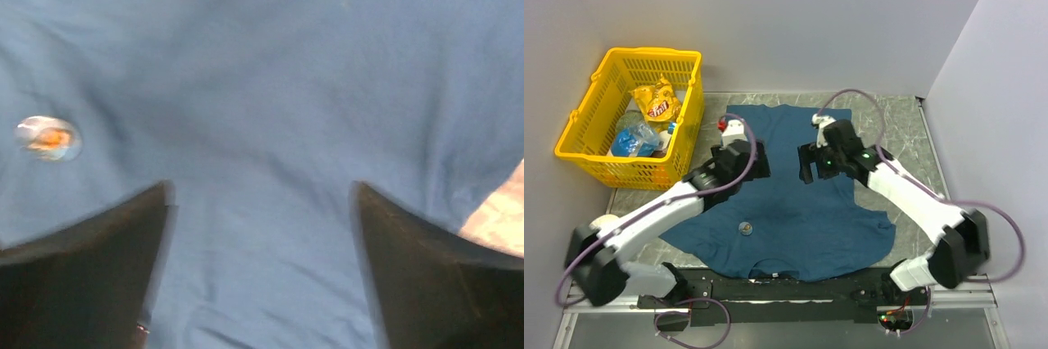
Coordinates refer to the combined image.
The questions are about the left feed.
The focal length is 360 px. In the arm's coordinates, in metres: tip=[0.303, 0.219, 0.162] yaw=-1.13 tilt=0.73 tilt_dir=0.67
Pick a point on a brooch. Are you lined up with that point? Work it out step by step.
Brooch: at (47, 137)
Going straight down, the gripper lands at: (306, 139)
Gap right in the picture ≈ -0.245 m
Gap up in the picture ≈ -0.004 m
Picture right, in the arm's axes = (cos(yaw), sin(yaw)) = (cos(-1.13), sin(-1.13)) = (0.427, -0.904)
Picture up, in the arm's axes = (-sin(yaw), cos(yaw)) = (0.904, 0.427)
Move = gap right × picture right + gap up × picture up = -0.245 × (0.427, -0.904) + (-0.004) × (0.904, 0.427) = (-0.108, 0.220) m
New position = tip + move = (0.303, 0.219) + (-0.108, 0.220) = (0.195, 0.439) m
Distance to move = √((-0.108)² + 0.220²) = 0.245 m
Lined up (within 0.02 m)? 0.245 ≥ 0.02, so no
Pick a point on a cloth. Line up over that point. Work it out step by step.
Cloth: at (267, 49)
Going straight down, the gripper lands at: (306, 139)
Gap right in the picture ≈ -0.032 m
Gap up in the picture ≈ 0.071 m
Picture right, in the arm's axes = (cos(yaw), sin(yaw)) = (cos(-1.13), sin(-1.13)) = (0.427, -0.904)
Picture up, in the arm's axes = (-sin(yaw), cos(yaw)) = (0.904, 0.427)
Move = gap right × picture right + gap up × picture up = -0.032 × (0.427, -0.904) + 0.071 × (0.904, 0.427) = (0.051, 0.059) m
New position = tip + move = (0.303, 0.219) + (0.051, 0.059) = (0.354, 0.278) m
Distance to move = √(0.051² + 0.059²) = 0.078 m
Lined up to begin with (within 0.02 m)? 0.078 ≥ 0.02, so no
